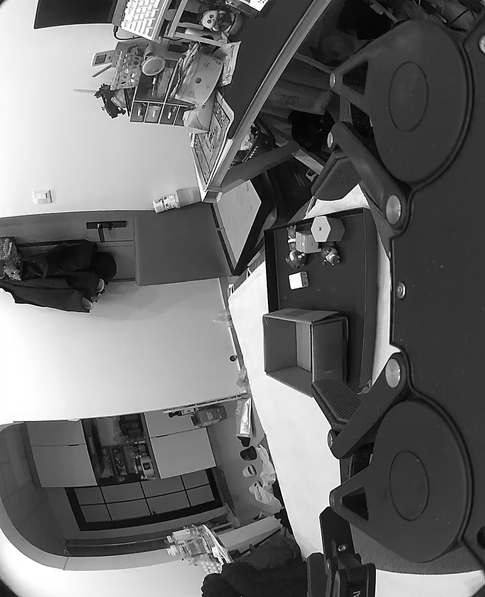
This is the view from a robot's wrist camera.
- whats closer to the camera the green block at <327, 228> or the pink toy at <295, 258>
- the green block
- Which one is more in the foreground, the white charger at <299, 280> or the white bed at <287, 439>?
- the white charger
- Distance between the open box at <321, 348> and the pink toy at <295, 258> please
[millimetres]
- 233 millimeters
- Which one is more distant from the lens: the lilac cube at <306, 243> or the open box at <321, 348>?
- the lilac cube
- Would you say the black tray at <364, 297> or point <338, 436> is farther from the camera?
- the black tray at <364, 297>
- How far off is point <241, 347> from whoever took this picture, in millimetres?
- 1023 millimeters
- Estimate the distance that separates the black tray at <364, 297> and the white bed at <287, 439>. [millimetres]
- 545 millimeters
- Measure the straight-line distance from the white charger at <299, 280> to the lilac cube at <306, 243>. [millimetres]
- 106 millimeters
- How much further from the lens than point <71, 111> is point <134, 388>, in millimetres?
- 981 millimeters
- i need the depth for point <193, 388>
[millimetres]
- 1786 millimeters
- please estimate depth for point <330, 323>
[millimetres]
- 509 millimeters
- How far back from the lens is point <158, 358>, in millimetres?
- 1765 millimeters
